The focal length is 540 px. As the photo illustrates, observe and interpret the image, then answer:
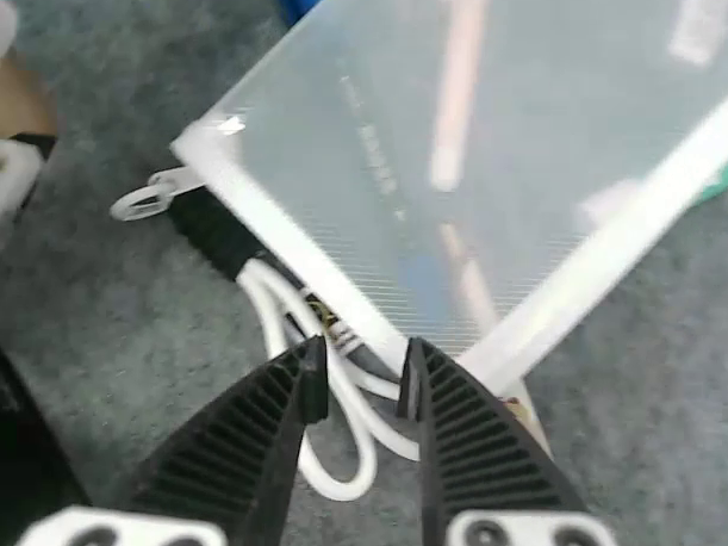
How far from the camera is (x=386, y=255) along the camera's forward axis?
198 millimetres

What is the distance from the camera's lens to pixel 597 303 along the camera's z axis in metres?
0.206

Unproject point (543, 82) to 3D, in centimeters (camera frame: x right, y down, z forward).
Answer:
(6.7, -7.1, 19.9)

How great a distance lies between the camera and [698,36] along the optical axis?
204 millimetres

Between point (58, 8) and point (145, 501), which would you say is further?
point (58, 8)

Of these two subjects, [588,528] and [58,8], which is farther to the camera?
[58,8]

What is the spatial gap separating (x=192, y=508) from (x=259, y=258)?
121mm

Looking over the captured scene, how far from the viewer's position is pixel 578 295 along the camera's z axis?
20.2 centimetres

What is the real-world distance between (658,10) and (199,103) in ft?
0.573

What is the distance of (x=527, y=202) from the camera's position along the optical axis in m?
0.201

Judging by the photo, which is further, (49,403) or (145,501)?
(49,403)

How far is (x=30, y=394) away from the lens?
19.2cm

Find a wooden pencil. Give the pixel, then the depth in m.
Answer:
(461, 90), 0.196 m

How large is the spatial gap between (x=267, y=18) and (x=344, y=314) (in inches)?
4.29

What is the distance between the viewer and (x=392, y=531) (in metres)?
0.206

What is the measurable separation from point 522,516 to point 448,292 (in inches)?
4.95

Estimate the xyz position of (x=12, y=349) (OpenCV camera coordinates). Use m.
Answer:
(-0.123, 0.027, 0.191)

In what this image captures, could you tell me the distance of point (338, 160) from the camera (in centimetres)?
19.5
